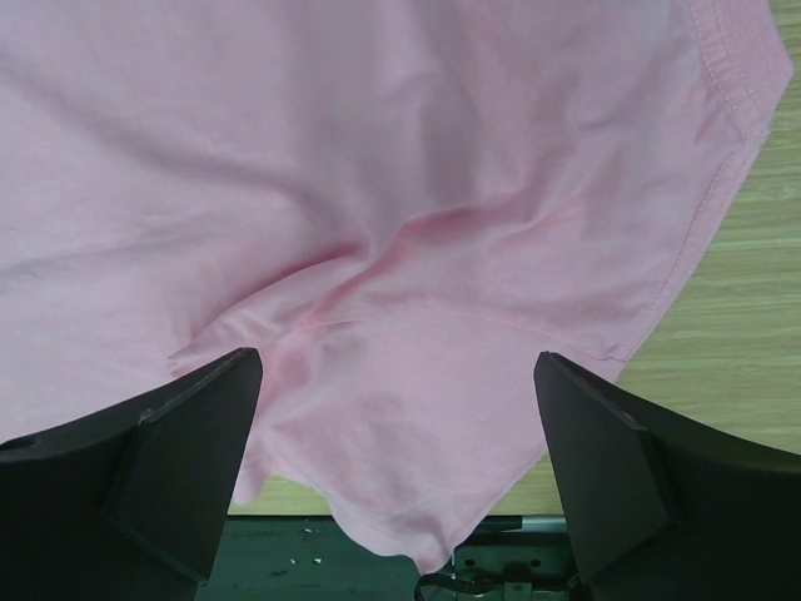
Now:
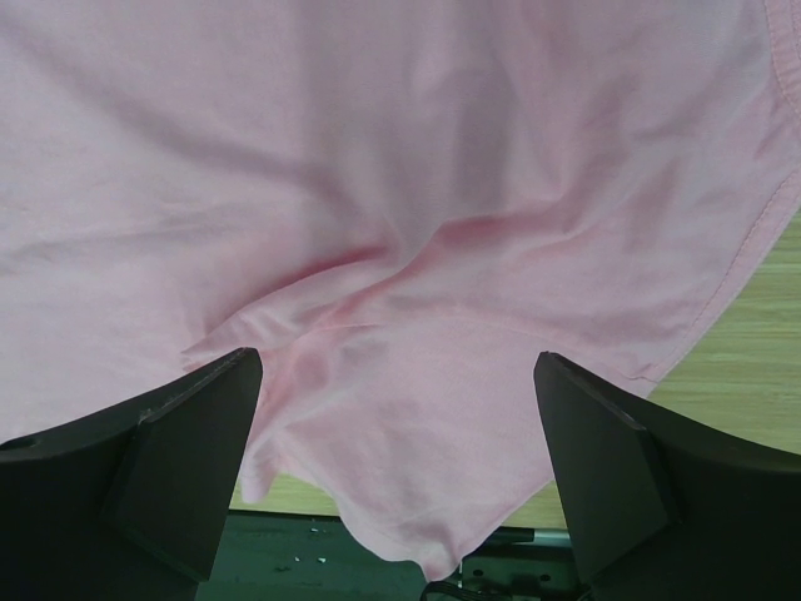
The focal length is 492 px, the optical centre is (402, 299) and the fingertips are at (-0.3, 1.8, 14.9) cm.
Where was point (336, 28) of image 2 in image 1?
[298, 41]
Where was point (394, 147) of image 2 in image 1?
[359, 149]
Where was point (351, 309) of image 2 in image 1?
[329, 307]
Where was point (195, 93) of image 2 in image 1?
[171, 110]
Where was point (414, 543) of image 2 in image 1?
[405, 536]
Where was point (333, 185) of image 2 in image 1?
[305, 189]
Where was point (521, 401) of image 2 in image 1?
[497, 388]
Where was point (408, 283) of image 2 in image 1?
[381, 279]
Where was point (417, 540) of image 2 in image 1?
[408, 533]
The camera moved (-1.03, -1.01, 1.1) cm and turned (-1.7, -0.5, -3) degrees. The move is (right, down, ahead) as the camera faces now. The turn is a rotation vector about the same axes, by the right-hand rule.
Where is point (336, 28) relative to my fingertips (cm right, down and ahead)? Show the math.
Same point in image 1: (298, 41)
Lens distortion: small
Corrected for the turn = (298, 41) rotated by (1.7, 0.5, 3) degrees = (315, 17)
Disparity in x = 315 - 336 = -21 px
Pixels from centre = 315 - 402 = -87 px
Depth = (focal length · move right - pixels from centre · move ahead) / disparity = (492 · (-1.03) - (-87) · 1.1) / (-21) = (-506.76 - (-95.7)) / (-21) = -411.06 / (-21) = 19.6 cm
Right of the camera = (x - centre x) · depth / focal length = (336 - 402) · 19.6 / 492 = -2.6 cm
Down from the camera = (y - centre y) · depth / focal length = (28 - 299) · 19.6 / 492 = -10.8 cm
Offset = (right, down, depth) - fingertips = (-2.6, -10.8, 19.6) - (-0.3, 1.8, 14.9) = (-2.3, -12.6, 4.7) cm
If I closed now, would that point be between the fingertips? no
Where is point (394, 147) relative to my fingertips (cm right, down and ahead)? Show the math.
Same point in image 1: (359, 149)
Lens distortion: small
Corrected for the turn = (359, 149) rotated by (1.7, 0.5, 3) degrees = (371, 131)
Disparity in x = 371 - 394 = -23 px
Pixels from centre = 371 - 402 = -31 px
Depth = (focal length · move right - pixels from centre · move ahead) / disparity = (492 · (-1.03) - (-31) · 1.1) / (-23) = (-506.76 - (-34.1)) / (-23) = -472.66 / (-23) = 20.6 cm
Right of the camera = (x - centre x) · depth / focal length = (394 - 402) · 20.6 / 492 = -0.3 cm
Down from the camera = (y - centre y) · depth / focal length = (147 - 299) · 20.6 / 492 = -6.4 cm
Offset = (right, down, depth) - fingertips = (-0.3, -6.4, 20.6) - (-0.3, 1.8, 14.9) = (0.0, -8.2, 5.7) cm
If I closed now, would that point be between the fingertips? no
